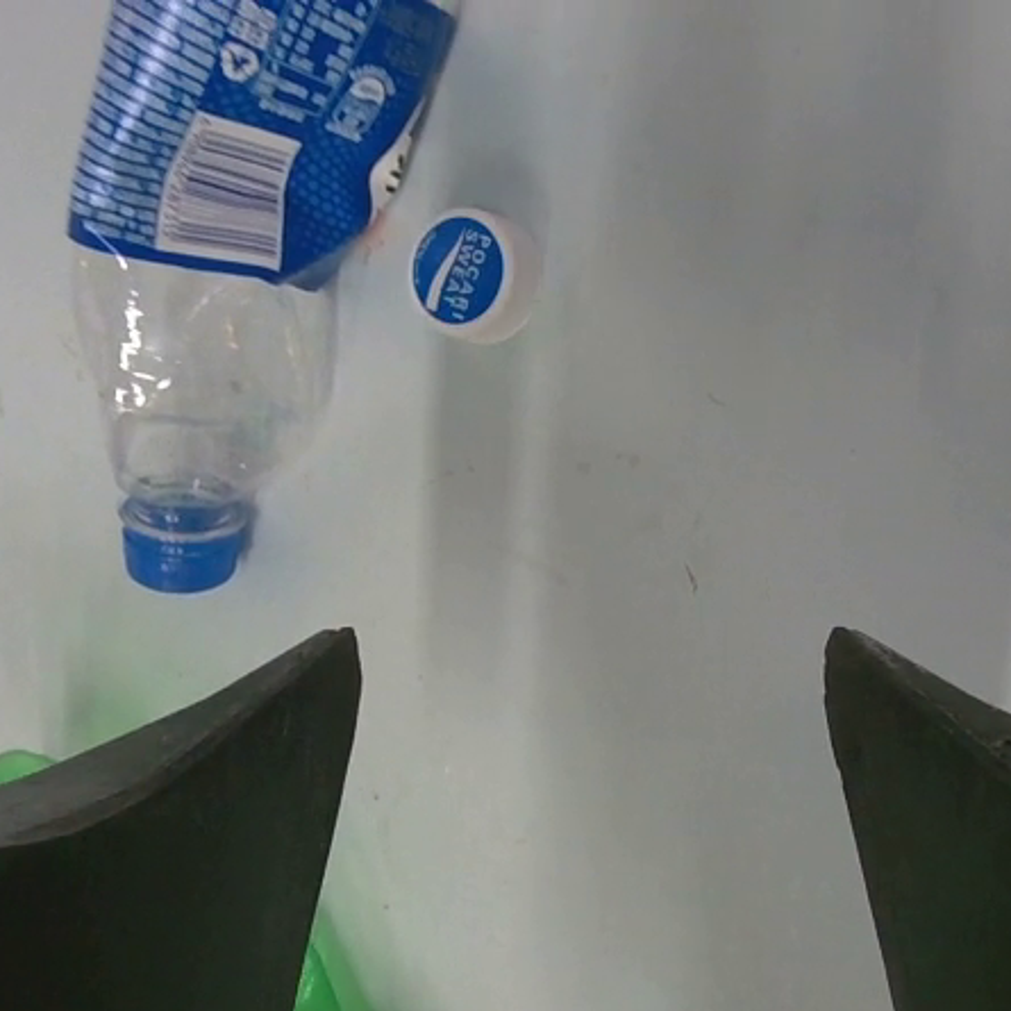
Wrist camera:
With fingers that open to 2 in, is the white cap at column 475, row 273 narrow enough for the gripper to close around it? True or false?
True.
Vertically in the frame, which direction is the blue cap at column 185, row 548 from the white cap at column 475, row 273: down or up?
down
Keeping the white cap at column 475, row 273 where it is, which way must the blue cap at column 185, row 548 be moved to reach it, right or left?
right
